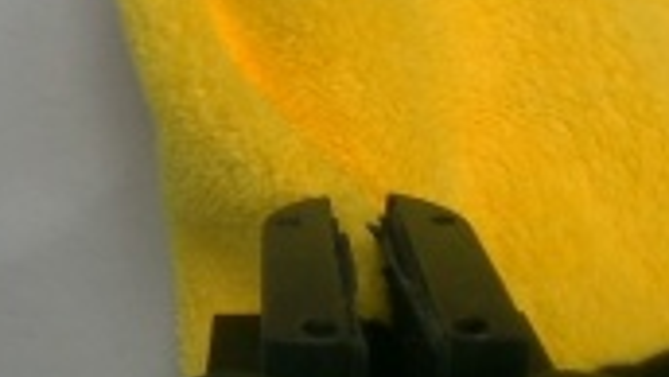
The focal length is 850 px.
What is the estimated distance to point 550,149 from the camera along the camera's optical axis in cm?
13.0

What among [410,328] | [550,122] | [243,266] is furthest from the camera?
[550,122]

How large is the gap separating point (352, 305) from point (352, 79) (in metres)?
0.051

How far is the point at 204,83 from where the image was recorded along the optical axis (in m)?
0.113

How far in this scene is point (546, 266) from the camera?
0.120 meters

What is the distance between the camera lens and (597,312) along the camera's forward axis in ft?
0.383

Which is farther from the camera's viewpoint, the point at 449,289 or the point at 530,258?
the point at 530,258

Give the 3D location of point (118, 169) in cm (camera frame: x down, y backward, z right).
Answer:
(-0.3, -13.9, -3.6)

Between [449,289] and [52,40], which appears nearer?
[449,289]

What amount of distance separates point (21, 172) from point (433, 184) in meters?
0.067

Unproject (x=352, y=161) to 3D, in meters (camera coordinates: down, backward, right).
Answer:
(-0.004, -0.119, 0.002)

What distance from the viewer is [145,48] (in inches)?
5.03

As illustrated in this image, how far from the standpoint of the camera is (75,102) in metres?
0.143

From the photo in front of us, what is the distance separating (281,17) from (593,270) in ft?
0.192

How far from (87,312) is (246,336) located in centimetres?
5.3

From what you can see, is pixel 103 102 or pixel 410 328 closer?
pixel 410 328

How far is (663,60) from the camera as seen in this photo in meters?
0.145

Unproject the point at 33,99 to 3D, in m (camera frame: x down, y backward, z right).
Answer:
(-0.015, -0.141, -0.052)

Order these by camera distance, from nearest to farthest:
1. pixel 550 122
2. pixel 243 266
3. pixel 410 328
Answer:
pixel 410 328
pixel 243 266
pixel 550 122

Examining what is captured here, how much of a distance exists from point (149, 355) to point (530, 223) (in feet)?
0.199

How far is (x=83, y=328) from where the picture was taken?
0.128m

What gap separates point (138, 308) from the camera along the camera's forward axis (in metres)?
0.131
